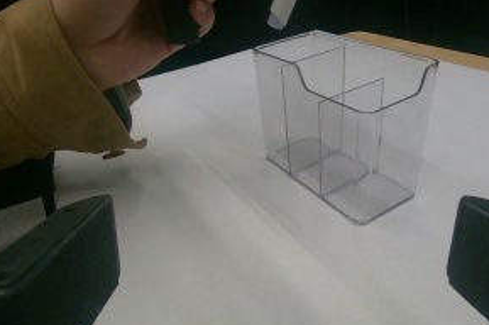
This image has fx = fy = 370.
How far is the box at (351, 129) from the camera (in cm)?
28.8
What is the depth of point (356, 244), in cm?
24.6
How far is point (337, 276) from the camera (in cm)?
22.6
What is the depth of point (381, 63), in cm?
26.0
